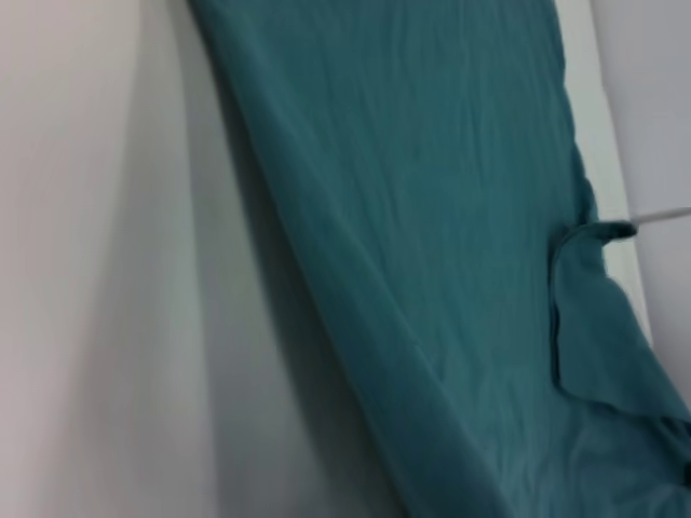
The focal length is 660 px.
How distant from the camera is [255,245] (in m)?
0.236

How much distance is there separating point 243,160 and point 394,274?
0.101m

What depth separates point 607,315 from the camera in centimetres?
54.2

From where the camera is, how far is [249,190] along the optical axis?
0.782ft

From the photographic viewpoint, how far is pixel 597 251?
1.900 feet

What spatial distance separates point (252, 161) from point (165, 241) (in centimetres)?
5.6

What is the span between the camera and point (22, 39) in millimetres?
172

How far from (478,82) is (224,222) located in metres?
0.288

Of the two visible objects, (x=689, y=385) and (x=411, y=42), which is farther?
(x=689, y=385)

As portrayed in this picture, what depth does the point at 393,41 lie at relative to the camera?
351 mm

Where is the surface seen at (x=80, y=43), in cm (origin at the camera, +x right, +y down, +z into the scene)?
(-7.3, -6.2, 18.7)

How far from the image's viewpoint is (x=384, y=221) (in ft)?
1.012

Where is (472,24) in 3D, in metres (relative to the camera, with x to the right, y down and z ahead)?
(0.094, -0.168, 0.463)

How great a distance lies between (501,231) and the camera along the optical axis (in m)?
0.435

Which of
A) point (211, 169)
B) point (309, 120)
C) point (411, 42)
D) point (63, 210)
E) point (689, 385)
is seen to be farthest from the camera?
point (689, 385)

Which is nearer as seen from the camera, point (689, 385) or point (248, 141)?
point (248, 141)

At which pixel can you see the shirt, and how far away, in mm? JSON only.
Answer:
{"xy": [454, 216], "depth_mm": 375}

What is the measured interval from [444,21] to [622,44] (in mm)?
582
